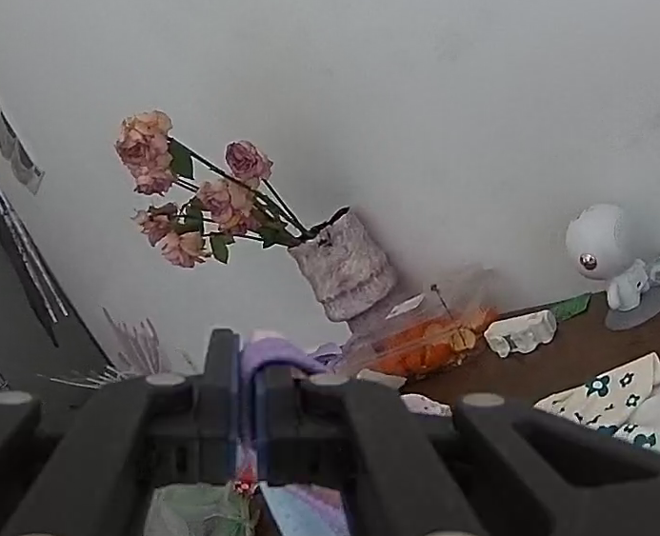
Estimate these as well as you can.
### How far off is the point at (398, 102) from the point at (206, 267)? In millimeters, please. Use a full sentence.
The point at (206, 267) and the point at (398, 102) sit about 967 millimeters from each other.

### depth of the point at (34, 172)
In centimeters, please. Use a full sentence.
In camera coordinates, the point at (34, 172) has a depth of 255.7 centimeters.

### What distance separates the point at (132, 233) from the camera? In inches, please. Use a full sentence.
From the viewpoint of this photo, the point at (132, 233) is 82.3 inches away.

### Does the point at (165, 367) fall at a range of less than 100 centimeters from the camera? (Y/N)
N.

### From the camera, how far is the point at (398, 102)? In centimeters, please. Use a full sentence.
The point at (398, 102) is at a depth of 96.3 centimeters.

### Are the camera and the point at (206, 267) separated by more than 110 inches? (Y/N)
N.

